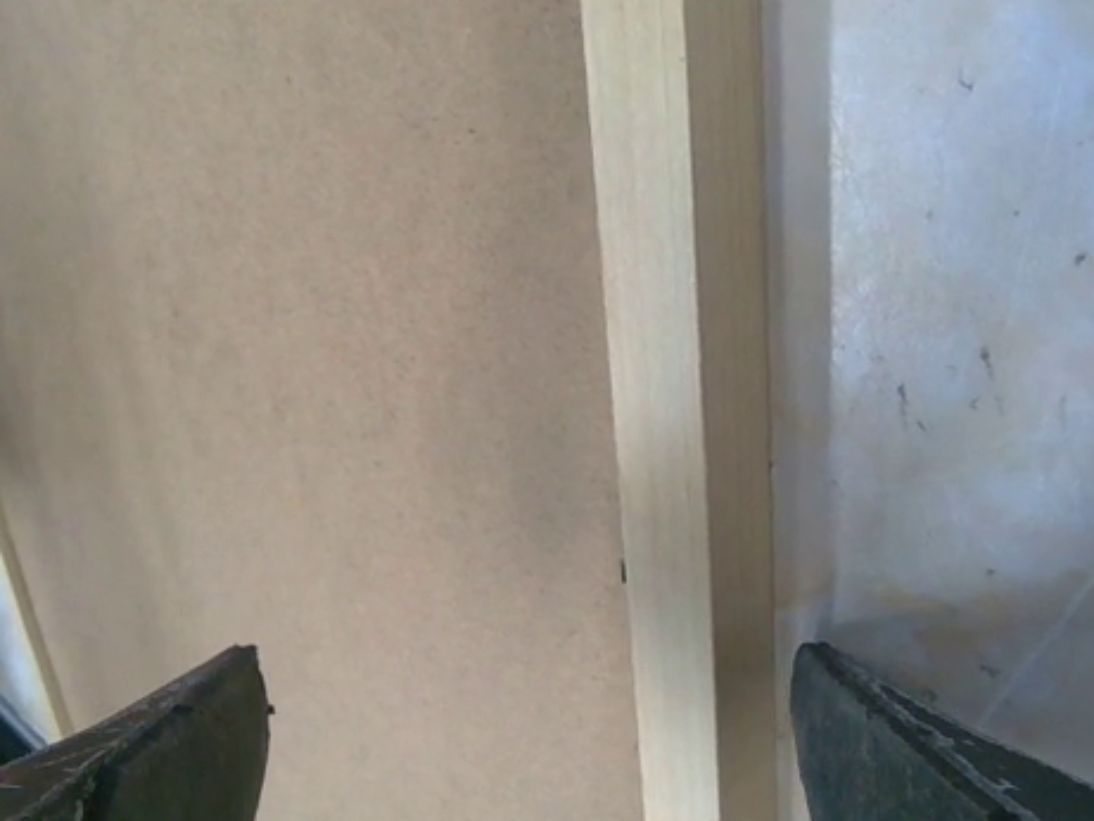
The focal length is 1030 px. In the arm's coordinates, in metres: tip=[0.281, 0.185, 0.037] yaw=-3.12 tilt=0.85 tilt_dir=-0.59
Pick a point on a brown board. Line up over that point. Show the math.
Brown board: at (243, 148)
Spot straight below the gripper: (615, 619)
Offset right in the picture ≈ -0.111 m
Offset up in the picture ≈ 0.063 m
Picture right, in the arm's axes = (cos(yaw), sin(yaw)) = (cos(-3.12), sin(-3.12)) = (-1.000, -0.022)
Picture up, in the arm's axes = (-sin(yaw), cos(yaw)) = (0.022, -1.000)
Move = offset right * picture right + offset up * picture up = -0.111 * (-1.000, -0.022) + 0.063 * (0.022, -1.000) = (0.112, -0.061) m
Goal = tip + move = (0.281, 0.185) + (0.112, -0.061) = (0.393, 0.124) m
Length of the move = sqrt(0.112^2 + (-0.061)^2) = 0.128 m
Lined up before moving (within 0.02 m)? 0.128 >= 0.02, so no
